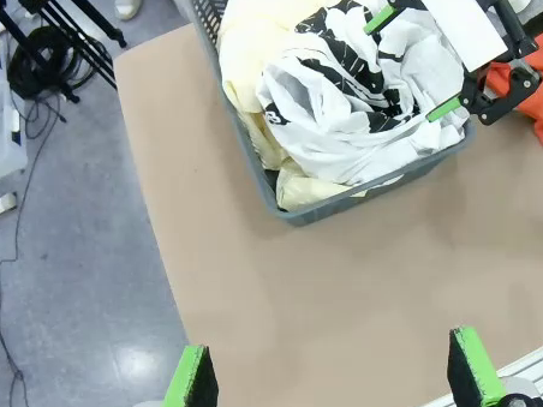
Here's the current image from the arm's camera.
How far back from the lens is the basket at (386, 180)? 0.416 m
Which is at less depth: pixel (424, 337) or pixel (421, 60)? pixel (421, 60)
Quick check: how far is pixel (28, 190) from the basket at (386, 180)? 1.580 m
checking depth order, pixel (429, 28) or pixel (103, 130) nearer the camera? pixel (429, 28)
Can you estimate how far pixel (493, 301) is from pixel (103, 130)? 1.474 m
